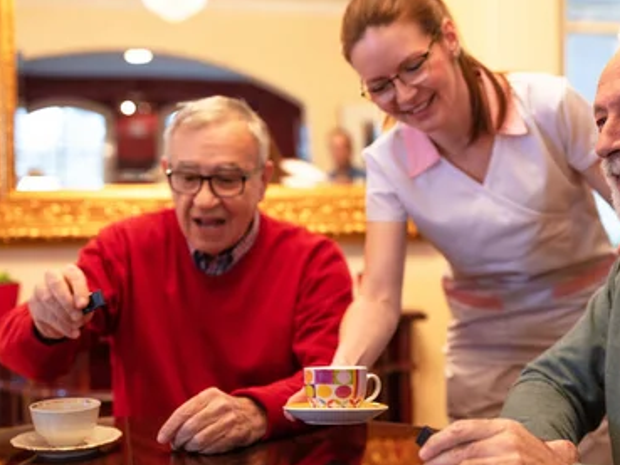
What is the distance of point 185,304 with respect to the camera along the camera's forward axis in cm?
222

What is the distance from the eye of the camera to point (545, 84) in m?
2.22

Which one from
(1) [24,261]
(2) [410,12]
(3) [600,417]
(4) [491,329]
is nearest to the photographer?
(3) [600,417]

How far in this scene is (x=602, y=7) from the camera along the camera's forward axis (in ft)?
12.4

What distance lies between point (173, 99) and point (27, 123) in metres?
0.52

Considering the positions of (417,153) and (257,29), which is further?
(257,29)

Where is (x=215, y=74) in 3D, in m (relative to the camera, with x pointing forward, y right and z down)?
(3.49, -0.35, -0.59)

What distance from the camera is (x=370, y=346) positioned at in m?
2.07

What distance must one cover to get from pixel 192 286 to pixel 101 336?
253 mm

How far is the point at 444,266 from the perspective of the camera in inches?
139

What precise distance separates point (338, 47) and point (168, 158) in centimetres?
152

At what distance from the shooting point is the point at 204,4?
11.4 ft

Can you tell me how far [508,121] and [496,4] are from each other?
1.52m

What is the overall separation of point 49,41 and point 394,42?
1.79 m

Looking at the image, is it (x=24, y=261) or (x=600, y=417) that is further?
(x=24, y=261)

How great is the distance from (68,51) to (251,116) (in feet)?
4.65

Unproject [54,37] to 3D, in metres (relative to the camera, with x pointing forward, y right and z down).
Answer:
(3.37, -0.91, -0.70)

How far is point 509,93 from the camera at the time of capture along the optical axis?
221 centimetres

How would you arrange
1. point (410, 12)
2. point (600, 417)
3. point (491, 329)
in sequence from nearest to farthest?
1. point (600, 417)
2. point (410, 12)
3. point (491, 329)

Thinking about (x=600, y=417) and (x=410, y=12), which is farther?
(x=410, y=12)

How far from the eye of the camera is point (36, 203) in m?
3.29

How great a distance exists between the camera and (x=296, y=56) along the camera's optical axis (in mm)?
3523

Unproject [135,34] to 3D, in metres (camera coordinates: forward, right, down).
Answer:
(3.44, -0.64, -0.72)
